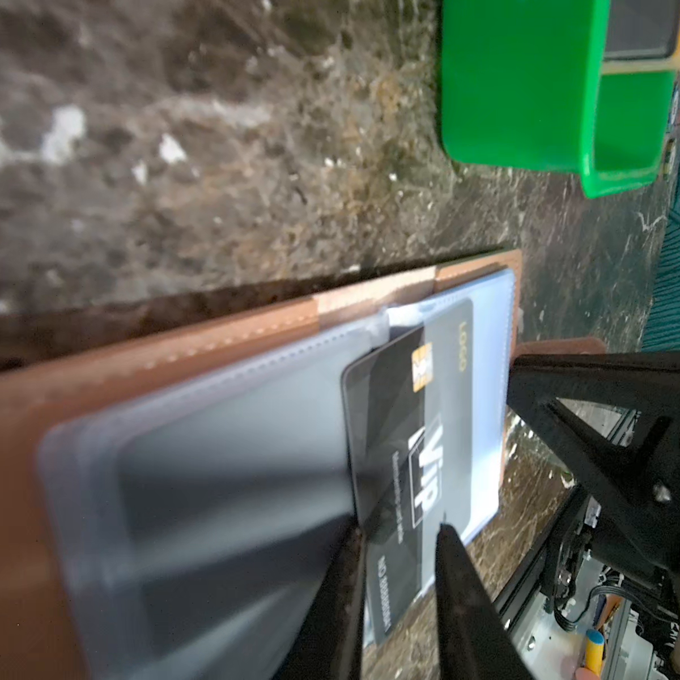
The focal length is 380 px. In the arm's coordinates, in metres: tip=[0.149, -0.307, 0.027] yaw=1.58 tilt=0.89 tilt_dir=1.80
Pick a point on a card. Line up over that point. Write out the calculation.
Card: at (410, 447)
Going straight down, the gripper lands at: (373, 535)
Offset right in the picture ≈ 0.014 m
Offset up in the picture ≈ 0.017 m
Picture right, in the arm's axes = (cos(yaw), sin(yaw)) = (cos(1.58), sin(1.58)) = (-0.009, 1.000)
Picture up, in the arm's axes = (-sin(yaw), cos(yaw)) = (-1.000, -0.009)
Move = offset right × picture right + offset up × picture up = 0.014 × (-0.009, 1.000) + 0.017 × (-1.000, -0.009) = (-0.017, 0.014) m
Goal = tip + move = (0.149, -0.307) + (-0.017, 0.014) = (0.132, -0.293) m
Length of the move = √((-0.017)² + 0.014²) = 0.022 m
Lined up before the move (within 0.02 m)? 0.022 ≥ 0.02, so no
